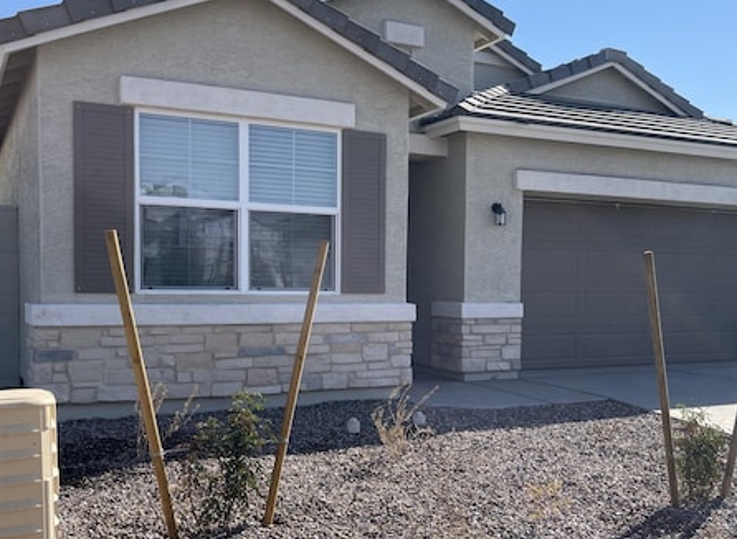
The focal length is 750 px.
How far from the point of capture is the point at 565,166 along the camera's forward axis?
10.4 m

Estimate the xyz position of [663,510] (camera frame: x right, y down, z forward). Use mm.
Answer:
(2011, 1639, 5044)

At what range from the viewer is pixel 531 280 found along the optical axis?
10801 mm

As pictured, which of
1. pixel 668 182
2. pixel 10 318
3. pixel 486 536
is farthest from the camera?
pixel 668 182

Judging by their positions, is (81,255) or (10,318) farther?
(10,318)

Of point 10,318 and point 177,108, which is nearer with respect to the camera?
point 177,108

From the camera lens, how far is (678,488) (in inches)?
206

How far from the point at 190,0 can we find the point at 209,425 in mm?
4462

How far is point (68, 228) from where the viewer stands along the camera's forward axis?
7.02m

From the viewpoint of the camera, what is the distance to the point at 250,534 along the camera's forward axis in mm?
4419

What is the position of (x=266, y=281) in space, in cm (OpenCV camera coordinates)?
(-106, 13, 789)

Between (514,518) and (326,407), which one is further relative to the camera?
(326,407)

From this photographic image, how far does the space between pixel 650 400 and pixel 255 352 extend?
15.3ft

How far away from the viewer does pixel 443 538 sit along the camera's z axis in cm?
441

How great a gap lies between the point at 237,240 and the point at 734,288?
8744 millimetres

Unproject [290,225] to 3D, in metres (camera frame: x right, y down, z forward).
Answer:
(-0.82, -0.46, 7.91)

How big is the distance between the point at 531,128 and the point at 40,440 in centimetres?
779

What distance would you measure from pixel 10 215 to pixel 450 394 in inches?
218

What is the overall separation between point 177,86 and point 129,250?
1.64 metres

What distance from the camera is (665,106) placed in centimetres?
1307

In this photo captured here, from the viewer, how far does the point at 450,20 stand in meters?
12.2

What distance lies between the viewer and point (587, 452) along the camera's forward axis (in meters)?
6.52

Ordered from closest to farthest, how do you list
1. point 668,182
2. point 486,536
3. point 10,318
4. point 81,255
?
point 486,536, point 81,255, point 10,318, point 668,182
